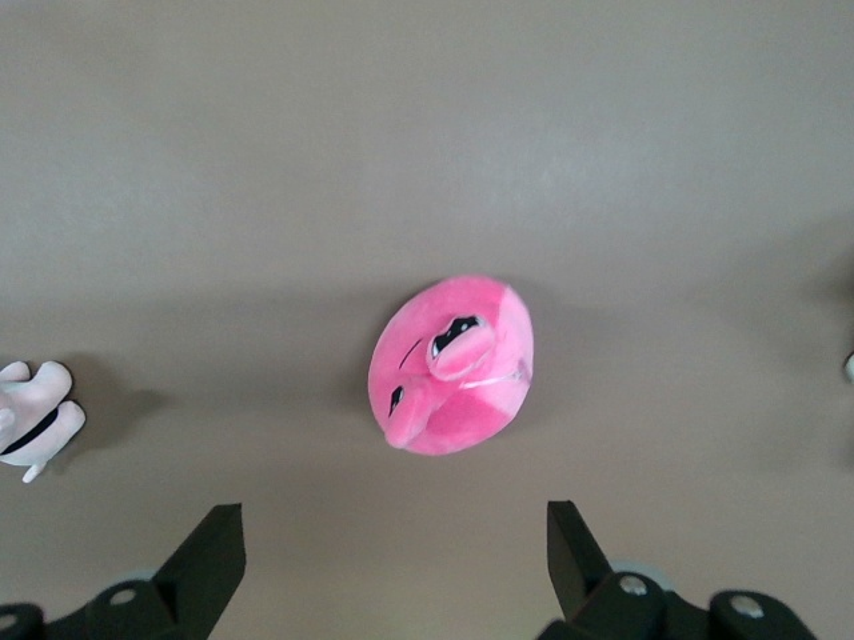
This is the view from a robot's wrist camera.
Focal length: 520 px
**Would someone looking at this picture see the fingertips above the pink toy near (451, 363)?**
no

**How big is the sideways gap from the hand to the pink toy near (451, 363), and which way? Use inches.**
1.2 in right

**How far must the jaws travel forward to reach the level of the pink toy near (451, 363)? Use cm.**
24.8 cm

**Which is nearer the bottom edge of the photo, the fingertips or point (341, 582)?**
point (341, 582)

